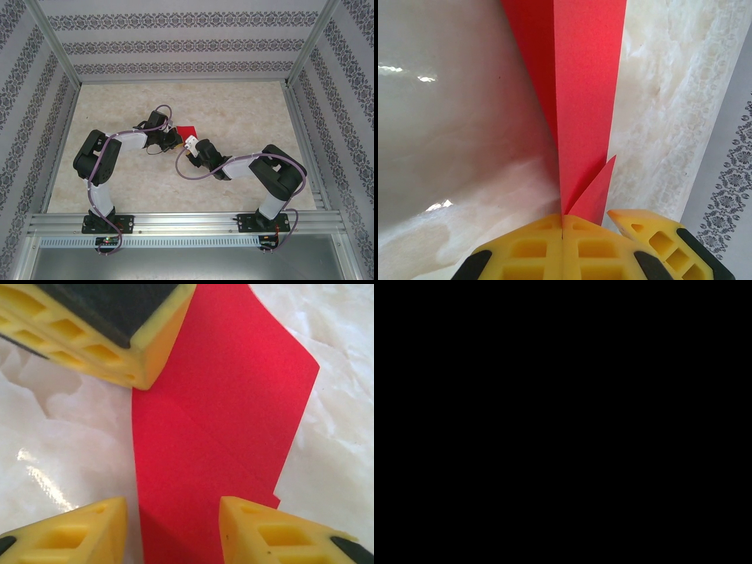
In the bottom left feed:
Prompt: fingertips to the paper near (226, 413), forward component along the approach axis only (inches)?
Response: 2.4 in in the pointing direction.

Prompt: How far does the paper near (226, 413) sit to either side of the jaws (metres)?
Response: It comes to 0.029 m to the right.

